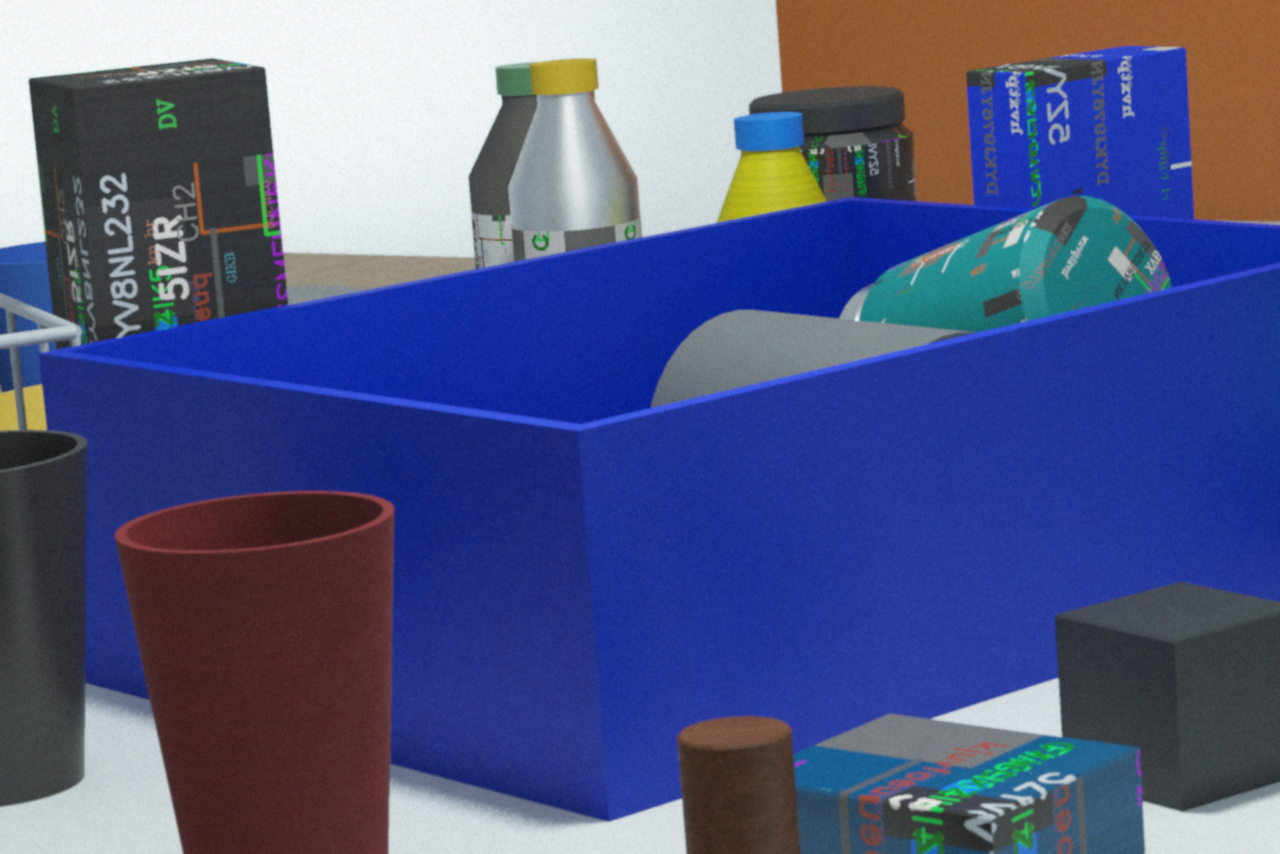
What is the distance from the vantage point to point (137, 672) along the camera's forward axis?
1313 mm

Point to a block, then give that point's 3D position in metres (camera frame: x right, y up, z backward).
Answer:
[1177, 688], at (0.155, -0.076, -1.080)

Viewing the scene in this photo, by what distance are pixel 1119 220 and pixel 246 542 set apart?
0.406 meters

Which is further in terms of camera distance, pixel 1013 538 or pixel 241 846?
pixel 1013 538

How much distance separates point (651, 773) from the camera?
1.131 metres

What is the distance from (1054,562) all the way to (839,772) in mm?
221

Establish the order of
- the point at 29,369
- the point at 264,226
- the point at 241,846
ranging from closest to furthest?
the point at 241,846 → the point at 264,226 → the point at 29,369

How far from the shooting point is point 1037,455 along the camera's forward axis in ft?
4.034

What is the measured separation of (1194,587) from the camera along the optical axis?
1.138 m

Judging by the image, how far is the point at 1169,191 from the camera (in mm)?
1590

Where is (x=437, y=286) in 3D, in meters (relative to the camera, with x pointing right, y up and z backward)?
(-0.078, 0.054, -1.430)

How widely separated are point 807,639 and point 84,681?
237 millimetres

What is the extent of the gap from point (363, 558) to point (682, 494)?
0.459 ft

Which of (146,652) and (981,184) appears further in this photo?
(981,184)

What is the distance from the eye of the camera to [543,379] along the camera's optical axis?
57.83 inches

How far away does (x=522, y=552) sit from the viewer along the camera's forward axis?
113.1 cm

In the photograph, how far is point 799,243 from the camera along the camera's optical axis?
5.092 feet

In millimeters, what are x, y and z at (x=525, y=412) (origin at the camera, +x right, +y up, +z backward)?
(-45, 6, -1464)
